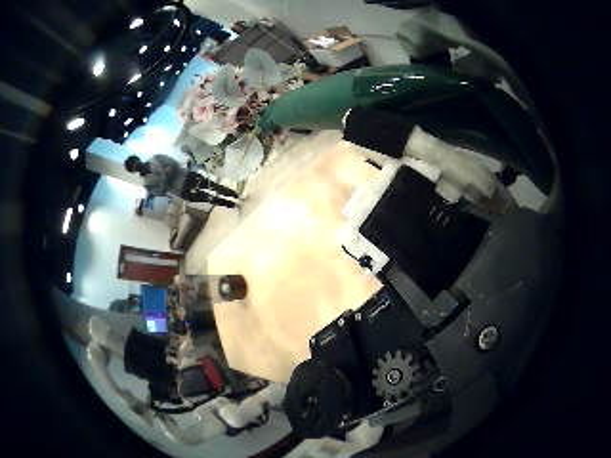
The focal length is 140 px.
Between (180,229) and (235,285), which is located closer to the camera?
(235,285)

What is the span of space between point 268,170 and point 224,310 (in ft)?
5.719

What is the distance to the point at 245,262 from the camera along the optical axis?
0.630 m

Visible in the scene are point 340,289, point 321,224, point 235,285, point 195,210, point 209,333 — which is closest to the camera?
point 340,289

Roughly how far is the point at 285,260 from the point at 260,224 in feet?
0.691

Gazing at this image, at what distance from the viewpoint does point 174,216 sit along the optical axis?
2854 millimetres

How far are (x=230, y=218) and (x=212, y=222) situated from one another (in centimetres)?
70.9

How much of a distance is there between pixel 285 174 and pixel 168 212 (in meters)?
3.263

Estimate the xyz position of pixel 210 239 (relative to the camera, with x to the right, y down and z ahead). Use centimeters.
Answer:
(-170.1, 26.7, 245.1)

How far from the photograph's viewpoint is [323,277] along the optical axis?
0.408 metres

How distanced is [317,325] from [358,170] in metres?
0.489

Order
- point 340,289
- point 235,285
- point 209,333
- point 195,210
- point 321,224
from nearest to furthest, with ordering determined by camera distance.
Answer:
point 340,289
point 321,224
point 235,285
point 209,333
point 195,210

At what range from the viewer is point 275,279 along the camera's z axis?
51.0 centimetres

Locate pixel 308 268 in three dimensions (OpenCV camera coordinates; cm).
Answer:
(2.4, 13.5, 44.4)

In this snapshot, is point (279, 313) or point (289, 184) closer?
point (279, 313)

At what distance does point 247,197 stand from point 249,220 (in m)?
1.532

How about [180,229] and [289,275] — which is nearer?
[289,275]

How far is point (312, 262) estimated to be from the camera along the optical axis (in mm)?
440

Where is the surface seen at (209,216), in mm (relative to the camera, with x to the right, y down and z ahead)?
(-1938, -187, 2726)

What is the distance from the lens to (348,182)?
0.419 meters

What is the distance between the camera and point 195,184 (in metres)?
1.413

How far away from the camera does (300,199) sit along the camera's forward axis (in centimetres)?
51.3

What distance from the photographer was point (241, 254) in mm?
658
